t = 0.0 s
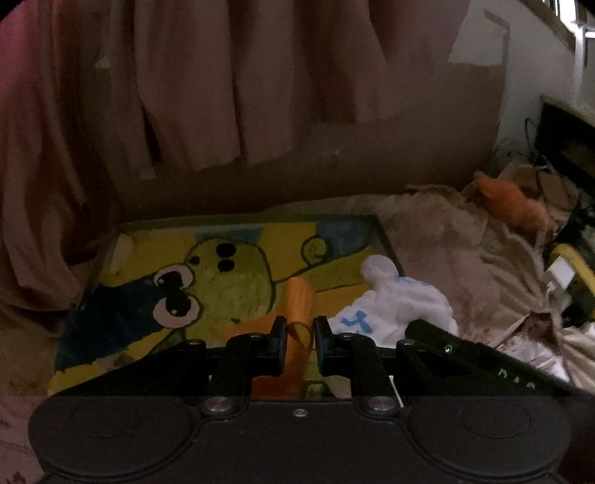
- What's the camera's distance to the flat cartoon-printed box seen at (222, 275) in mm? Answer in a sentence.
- The photo places the flat cartoon-printed box seen at (222, 275) at a depth of 308 millimeters.
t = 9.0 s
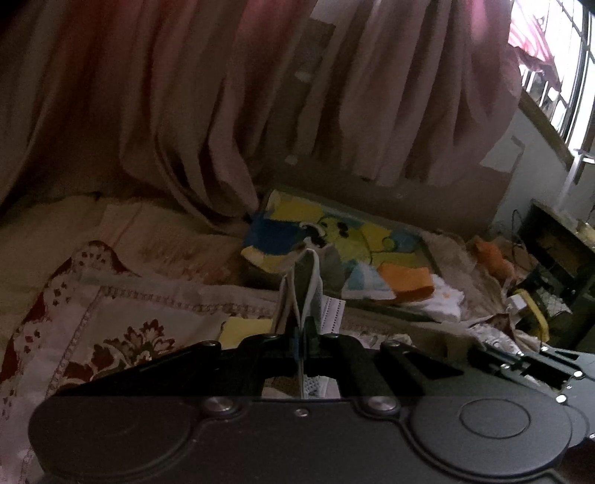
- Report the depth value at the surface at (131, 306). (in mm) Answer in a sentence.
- The distance from the camera to the surface at (131, 306) comes out to 258 millimeters.
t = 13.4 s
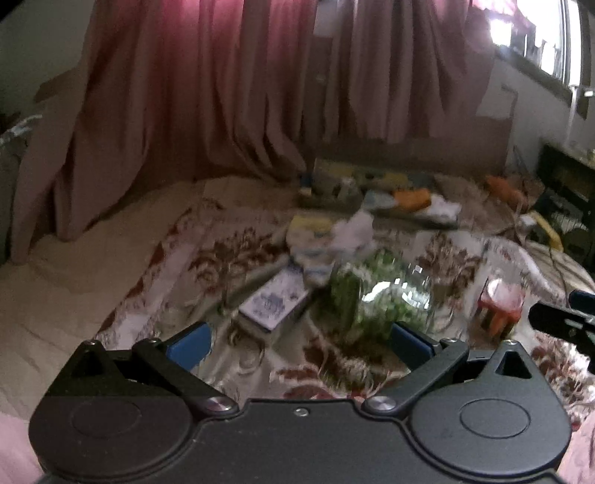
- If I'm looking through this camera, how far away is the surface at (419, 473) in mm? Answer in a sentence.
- From the viewpoint of this photo, the surface at (419, 473) is 35 millimeters away.
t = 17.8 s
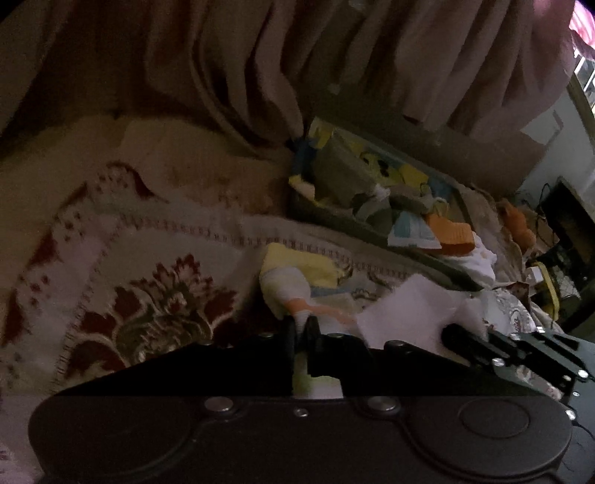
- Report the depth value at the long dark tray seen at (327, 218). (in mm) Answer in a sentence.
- The long dark tray seen at (327, 218) appears at a camera distance of 310 millimeters.
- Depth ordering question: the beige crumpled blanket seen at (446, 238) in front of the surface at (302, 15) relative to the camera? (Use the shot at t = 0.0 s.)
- No.
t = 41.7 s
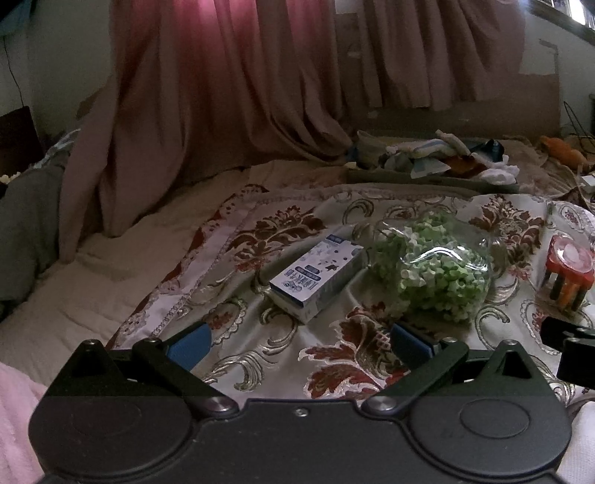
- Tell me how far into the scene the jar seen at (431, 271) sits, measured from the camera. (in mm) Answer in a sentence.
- The depth at the jar seen at (431, 271) is 248 millimeters.
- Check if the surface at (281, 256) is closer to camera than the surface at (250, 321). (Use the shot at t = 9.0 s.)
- No.
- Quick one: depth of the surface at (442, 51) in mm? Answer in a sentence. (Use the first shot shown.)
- The surface at (442, 51) appears at a camera distance of 291 millimeters.
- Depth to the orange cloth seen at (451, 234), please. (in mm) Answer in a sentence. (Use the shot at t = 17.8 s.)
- The orange cloth seen at (451, 234) has a depth from the camera of 367 millimeters.
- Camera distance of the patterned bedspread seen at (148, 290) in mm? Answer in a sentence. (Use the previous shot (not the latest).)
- The range from the camera to the patterned bedspread seen at (148, 290) is 200 millimeters.
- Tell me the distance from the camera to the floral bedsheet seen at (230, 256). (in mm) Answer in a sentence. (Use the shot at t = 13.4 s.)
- The distance between the lens and the floral bedsheet seen at (230, 256) is 431 millimeters.
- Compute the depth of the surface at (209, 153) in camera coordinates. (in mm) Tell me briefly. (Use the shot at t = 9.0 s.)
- The surface at (209, 153) sits 389 millimeters from the camera.
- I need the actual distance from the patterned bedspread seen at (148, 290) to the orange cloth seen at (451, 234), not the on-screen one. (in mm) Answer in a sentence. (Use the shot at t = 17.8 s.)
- Between the patterned bedspread seen at (148, 290) and the orange cloth seen at (451, 234), the distance is 388 millimeters.
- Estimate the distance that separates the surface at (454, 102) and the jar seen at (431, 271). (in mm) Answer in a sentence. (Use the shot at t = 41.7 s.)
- The actual distance between the surface at (454, 102) and the jar seen at (431, 271) is close to 635 millimeters.
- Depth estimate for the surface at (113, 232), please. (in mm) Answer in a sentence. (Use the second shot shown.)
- The distance from the camera to the surface at (113, 232) comes out to 325 millimeters.
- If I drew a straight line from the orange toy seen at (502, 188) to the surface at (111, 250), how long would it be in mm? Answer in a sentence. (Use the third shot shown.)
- Between the orange toy seen at (502, 188) and the surface at (111, 250), the distance is 1048 millimeters.
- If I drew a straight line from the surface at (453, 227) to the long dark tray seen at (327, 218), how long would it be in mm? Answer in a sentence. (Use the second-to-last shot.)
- The actual distance between the surface at (453, 227) and the long dark tray seen at (327, 218) is close to 210 millimeters.
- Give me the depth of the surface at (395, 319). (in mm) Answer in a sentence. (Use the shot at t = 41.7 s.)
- The z-distance from the camera to the surface at (395, 319) is 272 millimeters.
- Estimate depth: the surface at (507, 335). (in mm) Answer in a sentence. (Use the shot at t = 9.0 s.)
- From where the picture was taken, the surface at (507, 335) is about 471 millimeters away.
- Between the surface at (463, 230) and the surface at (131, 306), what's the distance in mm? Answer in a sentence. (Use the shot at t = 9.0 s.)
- The estimated distance from the surface at (131, 306) to the surface at (463, 230) is 862 millimeters.
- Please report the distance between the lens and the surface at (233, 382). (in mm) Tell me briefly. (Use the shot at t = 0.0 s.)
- The surface at (233, 382) sits 68 millimeters from the camera.
